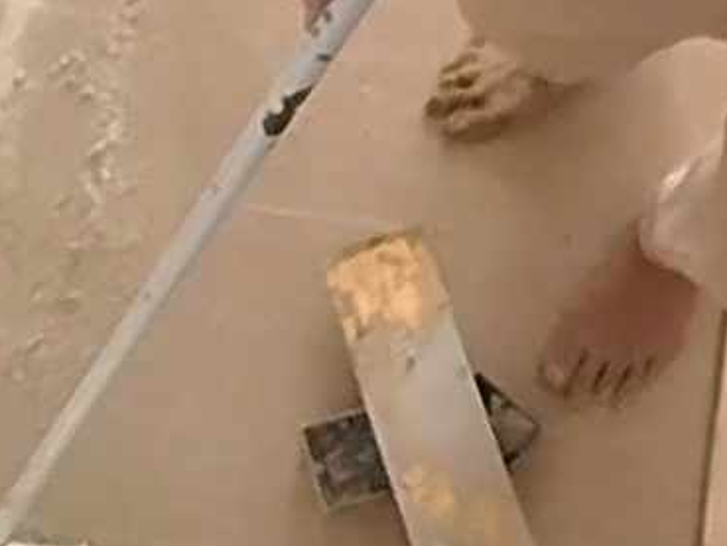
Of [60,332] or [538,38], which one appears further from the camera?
[60,332]

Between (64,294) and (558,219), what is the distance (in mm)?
429

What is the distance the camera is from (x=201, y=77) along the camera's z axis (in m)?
1.207

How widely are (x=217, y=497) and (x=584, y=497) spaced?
0.309 metres

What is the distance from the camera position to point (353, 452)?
1127 mm

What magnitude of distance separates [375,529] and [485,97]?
1.250ft

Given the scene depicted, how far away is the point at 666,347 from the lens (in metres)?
1.153

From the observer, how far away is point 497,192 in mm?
1192

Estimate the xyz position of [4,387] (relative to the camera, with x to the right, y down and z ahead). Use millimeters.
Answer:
(-298, 95, 1144)

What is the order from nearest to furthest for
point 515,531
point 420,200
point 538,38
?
1. point 538,38
2. point 515,531
3. point 420,200

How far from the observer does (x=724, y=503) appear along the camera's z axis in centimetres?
112.7

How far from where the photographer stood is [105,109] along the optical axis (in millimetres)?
1198

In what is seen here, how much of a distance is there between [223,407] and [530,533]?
0.933 feet

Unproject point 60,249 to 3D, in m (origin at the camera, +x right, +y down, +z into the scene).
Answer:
(-0.259, -0.020, 1.171)

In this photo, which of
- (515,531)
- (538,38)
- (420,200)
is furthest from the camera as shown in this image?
(420,200)

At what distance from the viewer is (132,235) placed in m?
1.178

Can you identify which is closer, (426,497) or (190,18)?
(426,497)

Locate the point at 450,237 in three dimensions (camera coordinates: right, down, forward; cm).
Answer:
(7.6, -3.1, 118.6)

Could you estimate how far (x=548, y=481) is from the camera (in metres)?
1.132

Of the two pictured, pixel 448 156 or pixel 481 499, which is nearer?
pixel 481 499

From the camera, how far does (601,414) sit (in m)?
1.146

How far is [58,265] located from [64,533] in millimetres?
224

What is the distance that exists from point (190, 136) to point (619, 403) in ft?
1.434
